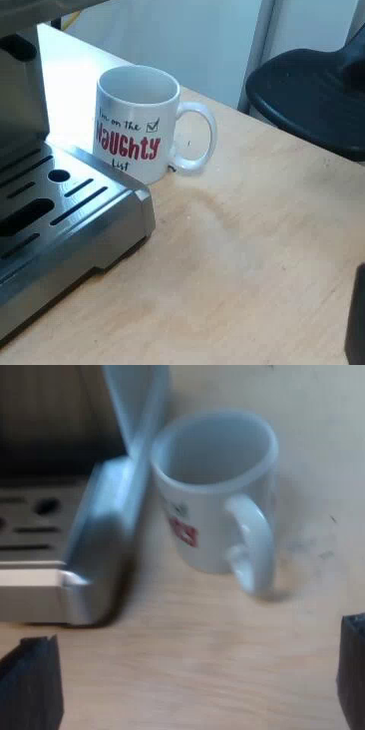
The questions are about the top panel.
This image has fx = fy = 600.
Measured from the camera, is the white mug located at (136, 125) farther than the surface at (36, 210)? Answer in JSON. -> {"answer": true}
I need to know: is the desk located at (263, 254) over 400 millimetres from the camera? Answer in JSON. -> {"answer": true}
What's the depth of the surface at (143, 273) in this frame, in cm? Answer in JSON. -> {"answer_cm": 50.8}
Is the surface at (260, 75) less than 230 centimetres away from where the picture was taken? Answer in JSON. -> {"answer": true}
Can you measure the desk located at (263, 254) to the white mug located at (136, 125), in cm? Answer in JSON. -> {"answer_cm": 16.6}
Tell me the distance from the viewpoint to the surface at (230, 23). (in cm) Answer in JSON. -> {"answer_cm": 138.8}
